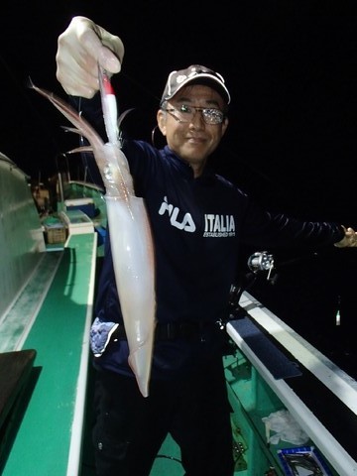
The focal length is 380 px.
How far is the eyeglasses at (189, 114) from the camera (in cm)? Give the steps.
Opposite edges: (162, 110), (223, 114)
Physical size ≈ 15.8 cm
Size in the image = √((223 − 162)² + (114 − 110)²) = 61 px
Distance from the camera = focal length × physical size / size in the image = 380 × 15.8 / 61 = 98.4 cm
